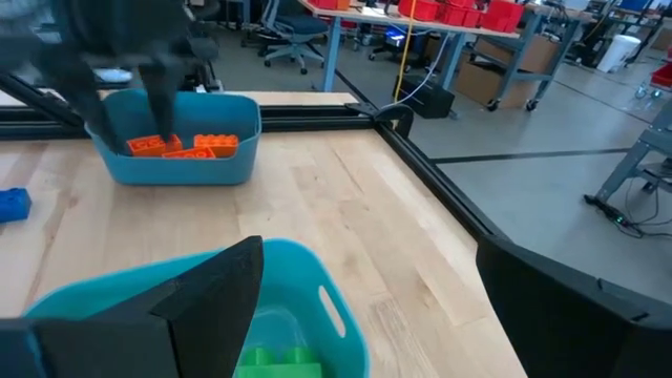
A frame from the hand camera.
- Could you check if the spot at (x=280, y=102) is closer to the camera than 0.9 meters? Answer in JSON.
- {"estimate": true}
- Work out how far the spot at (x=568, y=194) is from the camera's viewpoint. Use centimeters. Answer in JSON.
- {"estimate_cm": 234}
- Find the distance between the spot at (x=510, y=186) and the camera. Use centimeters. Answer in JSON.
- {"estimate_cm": 231}
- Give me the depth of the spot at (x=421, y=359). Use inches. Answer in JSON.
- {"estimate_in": 12}
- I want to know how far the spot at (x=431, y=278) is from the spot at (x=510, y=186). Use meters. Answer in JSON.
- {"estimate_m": 2.19}
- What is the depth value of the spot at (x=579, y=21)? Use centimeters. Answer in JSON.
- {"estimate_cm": 318}
